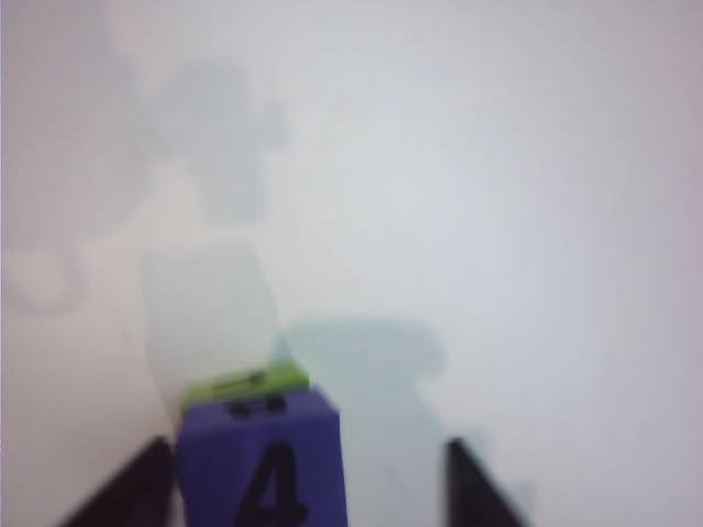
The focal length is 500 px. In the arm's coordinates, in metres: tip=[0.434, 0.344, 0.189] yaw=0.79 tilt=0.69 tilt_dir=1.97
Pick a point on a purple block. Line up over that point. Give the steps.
Purple block: pixel (259, 458)
Where the gripper would land: (250, 364)
Gap right in the image ≈ -0.004 m
Gap up in the image ≈ -0.016 m
Image right, in the arm's axes = (cos(yaw), sin(yaw)) = (cos(0.79), sin(0.79)) = (0.704, 0.710)
Image up, in the arm's axes = (-sin(yaw), cos(yaw)) = (-0.710, 0.704)
Move = gap right * image right + gap up * image up = -0.004 * (0.704, 0.710) + (-0.016) * (-0.710, 0.704) = (0.009, -0.014) m
Goal = tip + move = (0.434, 0.344) + (0.009, -0.014) = (0.443, 0.330) m
Length of the move = sqrt(0.009^2 + (-0.014)^2) = 0.017 m
Lined up before moving (within 0.02 m)? 0.017 < 0.02, so yes
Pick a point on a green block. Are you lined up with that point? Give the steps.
Green block: pixel (281, 376)
Where the gripper would land: (250, 364)
Gap right in the image ≈ 0.011 m
Gap up in the image ≈ -0.003 m
Image right, in the arm's axes = (cos(yaw), sin(yaw)) = (cos(0.79), sin(0.79)) = (0.704, 0.710)
Image up, in the arm's axes = (-sin(yaw), cos(yaw)) = (-0.710, 0.704)
Move = gap right * image right + gap up * image up = 0.011 * (0.704, 0.710) + (-0.003) * (-0.710, 0.704) = (0.010, 0.006) m
Goal = tip + move = (0.434, 0.344) + (0.010, 0.006) = (0.444, 0.350) m
Length of the move = sqrt(0.010^2 + 0.006^2) = 0.012 m
Lined up (within 0.02 m)? 0.012 < 0.02, so yes
